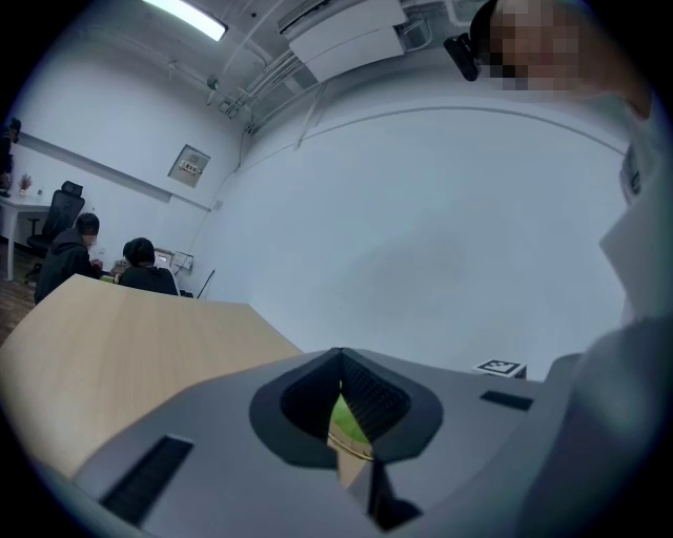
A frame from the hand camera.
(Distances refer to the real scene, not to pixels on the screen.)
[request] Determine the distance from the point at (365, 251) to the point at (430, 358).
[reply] Straight line: 429 mm.
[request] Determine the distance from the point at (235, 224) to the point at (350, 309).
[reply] Straight line: 1552 mm.
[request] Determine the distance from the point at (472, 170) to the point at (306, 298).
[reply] Straight line: 870 mm.
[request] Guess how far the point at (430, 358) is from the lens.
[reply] I'd estimate 395 mm.
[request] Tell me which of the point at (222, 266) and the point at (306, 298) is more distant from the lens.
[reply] Probably the point at (222, 266).
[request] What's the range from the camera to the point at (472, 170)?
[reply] It's about 434 mm away.
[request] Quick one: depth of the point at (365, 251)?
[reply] I'd estimate 603 mm.
